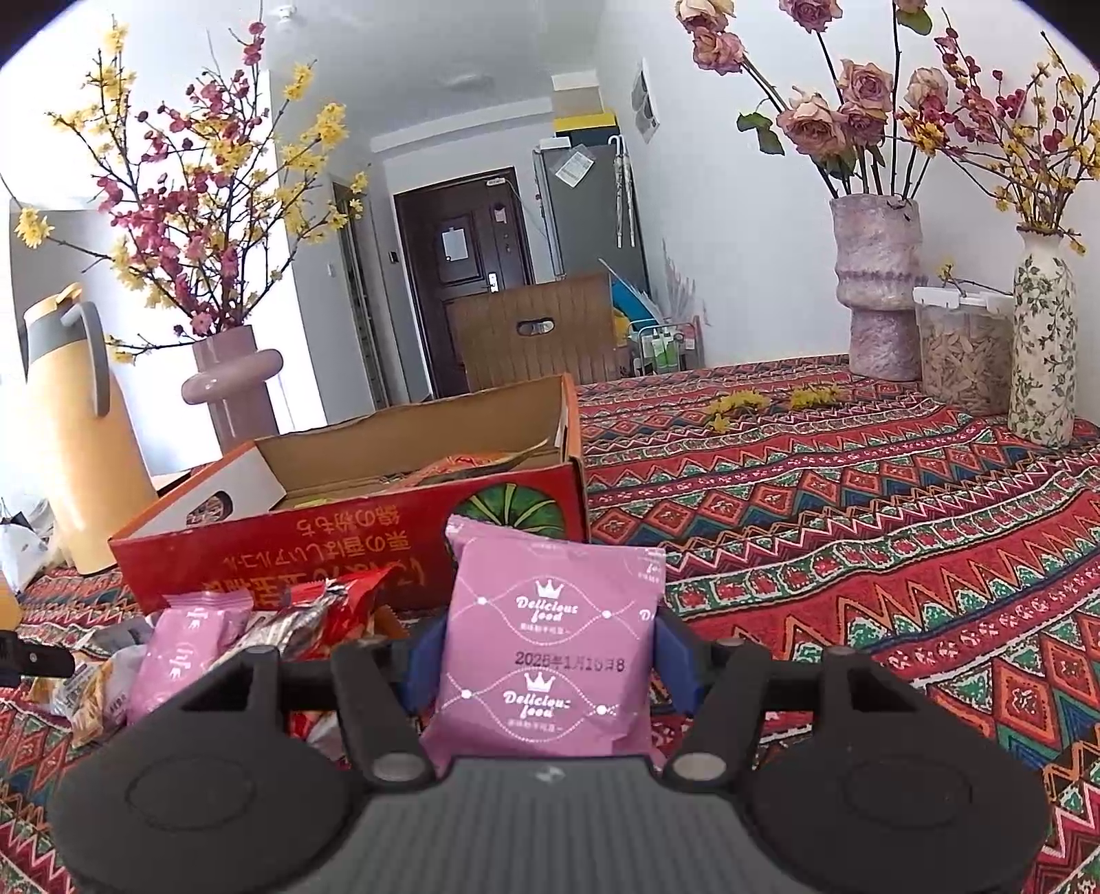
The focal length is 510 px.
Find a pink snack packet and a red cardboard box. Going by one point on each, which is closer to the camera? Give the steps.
Pink snack packet: pixel (548, 653), depth ≈ 11.3 cm
Red cardboard box: pixel (334, 522), depth ≈ 23.7 cm
Depths: 11.3 < 23.7
Closer: pink snack packet
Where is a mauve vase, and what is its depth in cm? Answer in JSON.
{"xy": [231, 379], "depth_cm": 52.8}
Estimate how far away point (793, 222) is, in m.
0.954
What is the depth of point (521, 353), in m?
1.228
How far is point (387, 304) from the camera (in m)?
3.717
